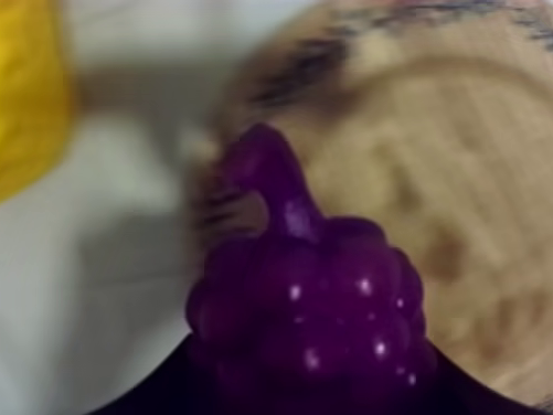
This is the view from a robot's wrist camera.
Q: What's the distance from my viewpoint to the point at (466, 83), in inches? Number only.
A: 9.5
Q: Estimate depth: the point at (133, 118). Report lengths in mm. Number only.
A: 276
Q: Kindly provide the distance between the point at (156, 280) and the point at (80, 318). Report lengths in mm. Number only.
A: 84
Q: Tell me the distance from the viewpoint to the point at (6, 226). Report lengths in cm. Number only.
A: 30.4
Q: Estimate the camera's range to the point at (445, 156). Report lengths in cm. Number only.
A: 25.2
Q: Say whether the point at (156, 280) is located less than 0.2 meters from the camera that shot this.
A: nope
